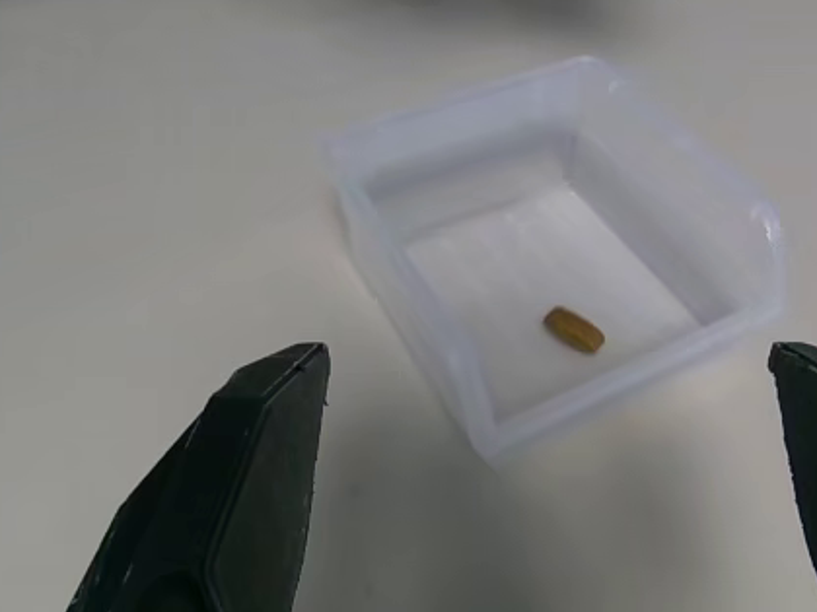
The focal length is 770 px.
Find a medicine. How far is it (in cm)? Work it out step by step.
Location: (570, 327)
Edges: (549, 313), (599, 347)
Apparent size = sqrt((599 - 549)**2 + (347 - 313)**2) = 60 px
True size ~ 1.8 cm
Depth = focal length * true size / apparent size = 770 * 1.8 / 60 = 23.1 cm
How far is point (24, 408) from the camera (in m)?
0.207
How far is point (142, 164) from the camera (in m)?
0.283
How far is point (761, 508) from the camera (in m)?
0.195
